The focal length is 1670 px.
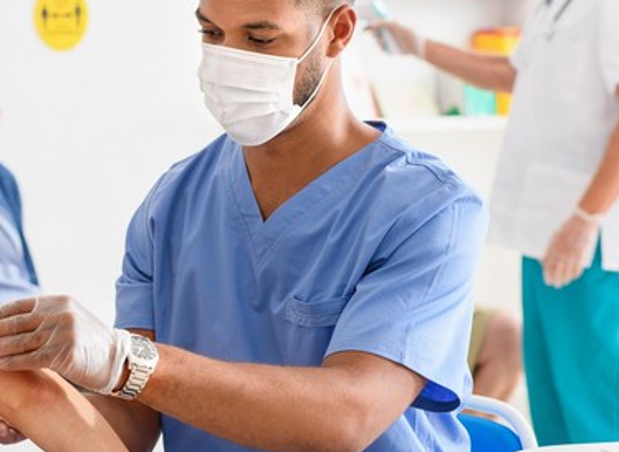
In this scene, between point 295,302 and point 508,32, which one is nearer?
point 295,302

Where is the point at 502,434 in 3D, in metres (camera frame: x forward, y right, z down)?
(2.09, 0.24, 0.26)

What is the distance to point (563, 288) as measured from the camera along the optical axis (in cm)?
394

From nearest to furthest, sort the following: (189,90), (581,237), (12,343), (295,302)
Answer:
(12,343), (295,302), (581,237), (189,90)

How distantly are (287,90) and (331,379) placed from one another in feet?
1.25

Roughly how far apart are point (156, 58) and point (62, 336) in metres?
3.32

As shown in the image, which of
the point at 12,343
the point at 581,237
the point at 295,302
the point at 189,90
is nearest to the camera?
the point at 12,343

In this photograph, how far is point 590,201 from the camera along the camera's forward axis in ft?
12.6

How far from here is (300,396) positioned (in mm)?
1725

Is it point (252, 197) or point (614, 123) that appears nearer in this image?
point (252, 197)

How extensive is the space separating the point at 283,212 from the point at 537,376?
7.06ft

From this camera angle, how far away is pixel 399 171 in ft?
6.36

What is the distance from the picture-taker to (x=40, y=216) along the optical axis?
15.3 ft

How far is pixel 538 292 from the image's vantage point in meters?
4.00

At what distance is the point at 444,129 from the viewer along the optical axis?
5.44 m

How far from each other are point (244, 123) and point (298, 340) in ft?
0.86

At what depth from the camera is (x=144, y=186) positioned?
4876 millimetres

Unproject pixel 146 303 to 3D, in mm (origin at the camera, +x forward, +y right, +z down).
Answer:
(2059, -201, 96)

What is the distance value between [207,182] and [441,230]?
0.33 metres

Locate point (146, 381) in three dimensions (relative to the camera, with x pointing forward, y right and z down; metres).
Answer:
(1.69, -0.17, 0.16)

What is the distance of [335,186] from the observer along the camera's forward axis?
1957 mm

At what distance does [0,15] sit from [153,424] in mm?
2761
